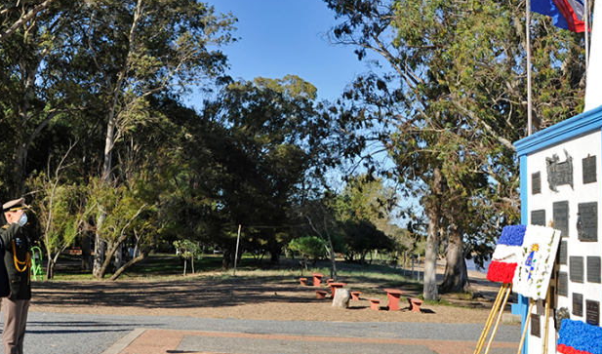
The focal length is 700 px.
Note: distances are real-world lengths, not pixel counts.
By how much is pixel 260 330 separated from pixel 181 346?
10.6 feet

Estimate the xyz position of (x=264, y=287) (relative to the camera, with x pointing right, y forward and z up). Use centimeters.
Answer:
(-135, 2622, -411)

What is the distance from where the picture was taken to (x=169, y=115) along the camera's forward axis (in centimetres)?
3847

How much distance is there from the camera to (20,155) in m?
33.0

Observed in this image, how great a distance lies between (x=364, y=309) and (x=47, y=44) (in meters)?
18.5

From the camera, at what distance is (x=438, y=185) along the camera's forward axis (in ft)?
75.9

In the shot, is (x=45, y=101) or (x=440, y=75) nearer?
(x=440, y=75)

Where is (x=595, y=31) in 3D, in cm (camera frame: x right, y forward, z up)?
(287, 694, 142)

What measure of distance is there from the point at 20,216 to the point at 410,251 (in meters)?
40.9

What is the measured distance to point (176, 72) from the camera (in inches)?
1379

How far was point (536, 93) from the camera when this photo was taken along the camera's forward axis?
16.3 meters

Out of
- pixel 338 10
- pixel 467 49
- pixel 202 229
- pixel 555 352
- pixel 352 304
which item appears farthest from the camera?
pixel 202 229

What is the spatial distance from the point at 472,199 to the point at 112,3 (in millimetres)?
18506

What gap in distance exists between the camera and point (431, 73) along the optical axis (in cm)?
2024

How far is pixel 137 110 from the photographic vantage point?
107 feet

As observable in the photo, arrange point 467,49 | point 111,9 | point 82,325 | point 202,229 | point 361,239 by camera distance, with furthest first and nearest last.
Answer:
point 361,239
point 202,229
point 111,9
point 467,49
point 82,325

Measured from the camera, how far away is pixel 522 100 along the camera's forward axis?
16.5m

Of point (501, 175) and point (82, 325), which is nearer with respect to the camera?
point (82, 325)

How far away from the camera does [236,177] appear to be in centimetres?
4165

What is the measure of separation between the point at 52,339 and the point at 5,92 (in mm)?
20406

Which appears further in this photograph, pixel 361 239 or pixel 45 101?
pixel 361 239

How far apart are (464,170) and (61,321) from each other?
33.7 ft

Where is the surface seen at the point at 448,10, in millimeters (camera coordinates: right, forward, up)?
(3839, 18434, 4353)
